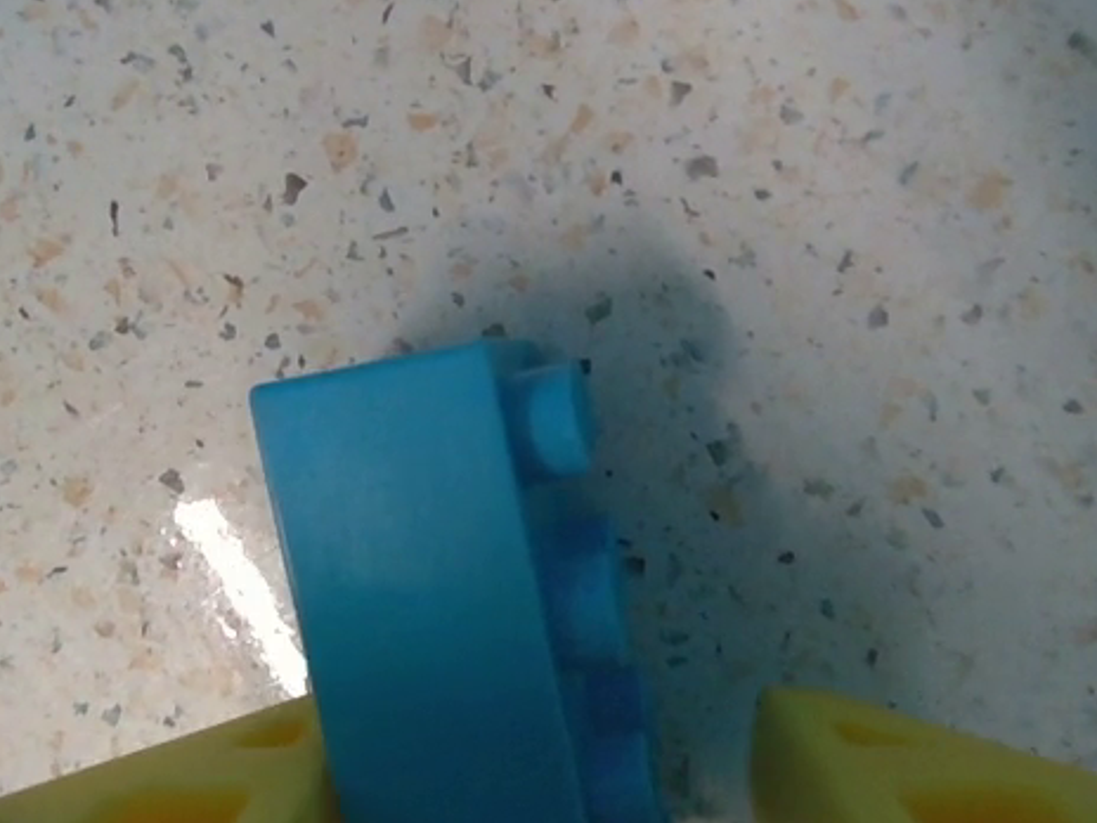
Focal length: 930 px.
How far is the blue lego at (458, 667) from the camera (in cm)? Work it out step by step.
Actual size ~ 2.5 cm
Opposite edges: (316, 696), (624, 635)
Size in pixels = sqrt((624 - 316)**2 + (696 - 635)**2) = 314 px
Distance from the camera = focal length * actual size / size in pixels = 930 * 2.5 / 314 = 7.4 cm
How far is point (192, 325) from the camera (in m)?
0.103
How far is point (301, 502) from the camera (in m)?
0.071
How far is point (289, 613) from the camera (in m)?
0.104
